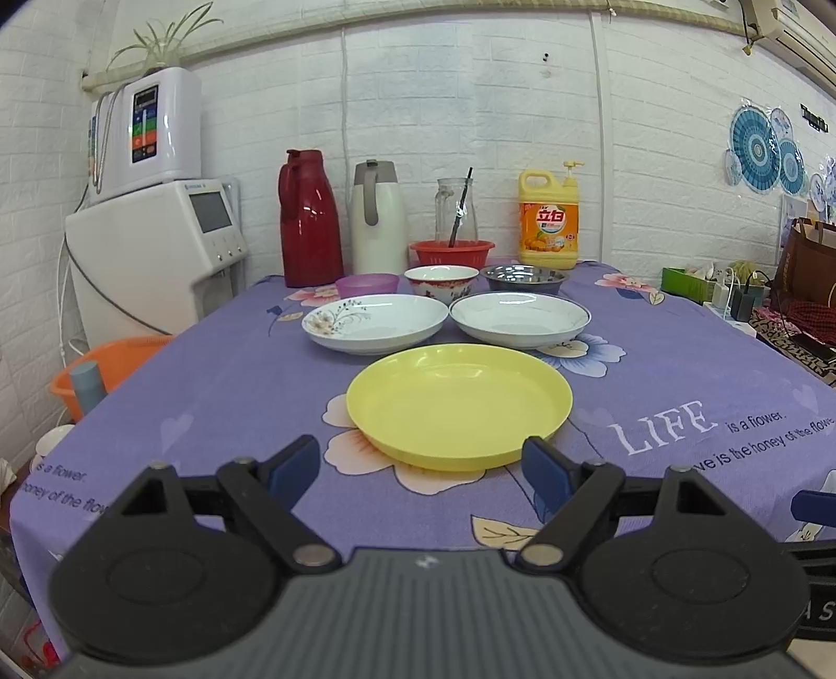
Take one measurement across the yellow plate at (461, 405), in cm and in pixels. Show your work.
True size: about 17.2 cm
Edge pixels: (347, 408), (571, 408)
Size in pixels = 571 - 347 = 224 px
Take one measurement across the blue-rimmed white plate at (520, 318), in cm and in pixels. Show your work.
True size: about 16.8 cm
Edge pixels: (450, 315), (586, 326)
Size in pixels = sqrt((586 - 450)^2 + (326 - 315)^2) = 136 px
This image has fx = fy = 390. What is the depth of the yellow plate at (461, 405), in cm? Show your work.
Distance = focal length * true size / size in pixels = 390 * 17.2 / 224 = 29.9 cm
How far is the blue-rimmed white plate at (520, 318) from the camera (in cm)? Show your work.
Distance = focal length * true size / size in pixels = 390 * 16.8 / 136 = 48.2 cm
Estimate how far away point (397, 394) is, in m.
0.341
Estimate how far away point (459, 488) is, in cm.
23.2
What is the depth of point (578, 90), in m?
0.813
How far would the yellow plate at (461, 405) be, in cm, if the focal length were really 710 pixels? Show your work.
Distance = focal length * true size / size in pixels = 710 * 17.2 / 224 = 54.5 cm
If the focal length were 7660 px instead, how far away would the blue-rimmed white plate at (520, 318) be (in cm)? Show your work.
Distance = focal length * true size / size in pixels = 7660 * 16.8 / 136 = 946.2 cm
